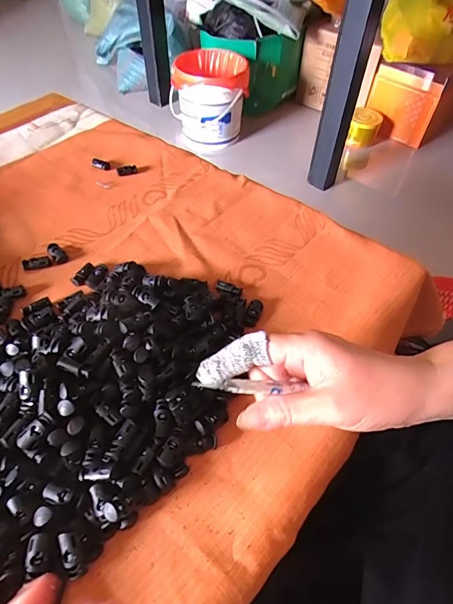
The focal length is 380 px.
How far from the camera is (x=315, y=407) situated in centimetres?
22.9

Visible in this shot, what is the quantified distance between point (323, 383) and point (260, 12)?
5.102ft

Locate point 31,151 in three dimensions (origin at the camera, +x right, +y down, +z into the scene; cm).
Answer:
(-28.0, -21.6, 54.8)

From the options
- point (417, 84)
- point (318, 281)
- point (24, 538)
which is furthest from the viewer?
point (417, 84)

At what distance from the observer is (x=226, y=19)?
4.591ft

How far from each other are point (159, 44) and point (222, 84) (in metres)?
0.421

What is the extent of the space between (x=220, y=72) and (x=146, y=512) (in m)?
1.510

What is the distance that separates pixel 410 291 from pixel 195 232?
0.241 metres

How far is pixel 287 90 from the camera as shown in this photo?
1594mm

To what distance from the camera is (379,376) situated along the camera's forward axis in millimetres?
227

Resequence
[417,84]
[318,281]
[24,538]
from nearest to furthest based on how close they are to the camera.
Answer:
[24,538] < [318,281] < [417,84]

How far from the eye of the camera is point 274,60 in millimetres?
1473

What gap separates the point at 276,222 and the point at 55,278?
10.16 inches

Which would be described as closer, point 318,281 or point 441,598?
point 441,598

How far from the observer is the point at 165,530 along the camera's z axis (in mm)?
256

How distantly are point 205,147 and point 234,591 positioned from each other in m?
1.491

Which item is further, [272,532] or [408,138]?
[408,138]

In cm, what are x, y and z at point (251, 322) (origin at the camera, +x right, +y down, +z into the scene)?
(2.3, 1.9, 35.8)

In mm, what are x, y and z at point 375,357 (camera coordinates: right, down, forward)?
(94, 35, 239)

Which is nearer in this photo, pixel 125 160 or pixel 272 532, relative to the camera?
pixel 272 532

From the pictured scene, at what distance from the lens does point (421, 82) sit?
1427 mm

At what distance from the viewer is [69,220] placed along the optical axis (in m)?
0.453

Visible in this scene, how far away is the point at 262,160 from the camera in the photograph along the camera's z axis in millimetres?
1692
